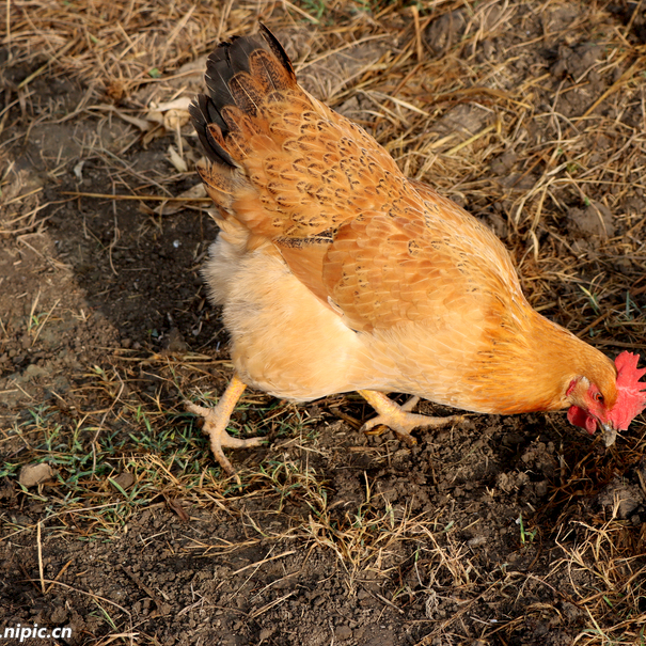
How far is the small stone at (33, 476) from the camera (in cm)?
304.5
